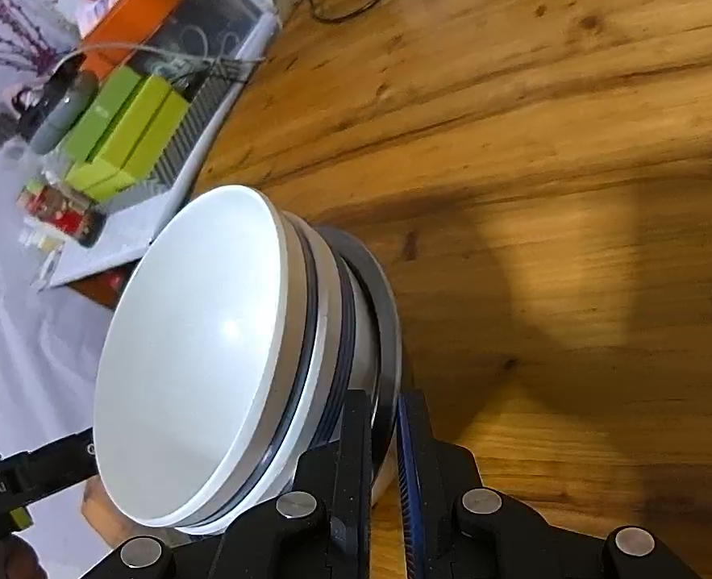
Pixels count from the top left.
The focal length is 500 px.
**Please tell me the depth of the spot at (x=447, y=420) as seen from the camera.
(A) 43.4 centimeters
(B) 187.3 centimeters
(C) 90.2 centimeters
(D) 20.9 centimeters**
D

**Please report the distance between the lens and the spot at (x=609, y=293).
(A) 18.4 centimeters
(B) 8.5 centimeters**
A

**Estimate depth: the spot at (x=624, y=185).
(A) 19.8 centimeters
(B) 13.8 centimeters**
A

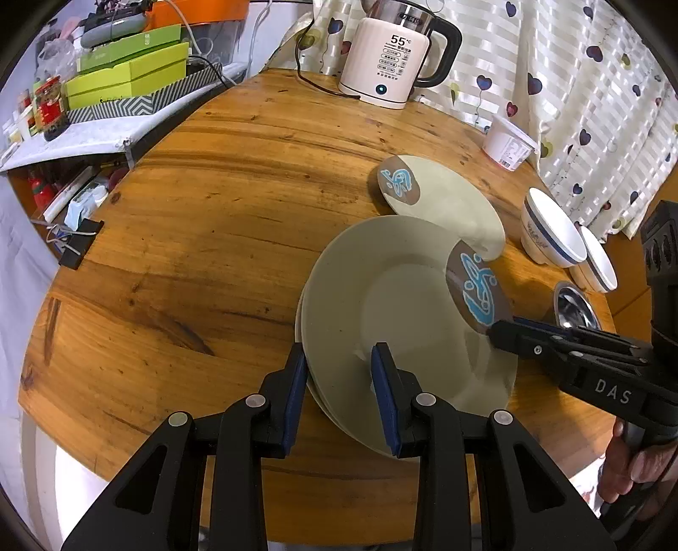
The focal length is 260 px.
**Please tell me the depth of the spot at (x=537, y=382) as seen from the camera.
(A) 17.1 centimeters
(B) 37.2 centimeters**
A

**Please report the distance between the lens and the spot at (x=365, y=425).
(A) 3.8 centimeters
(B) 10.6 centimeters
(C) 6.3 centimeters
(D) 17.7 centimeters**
B

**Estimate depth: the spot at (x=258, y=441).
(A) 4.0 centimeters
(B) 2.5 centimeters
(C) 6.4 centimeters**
C

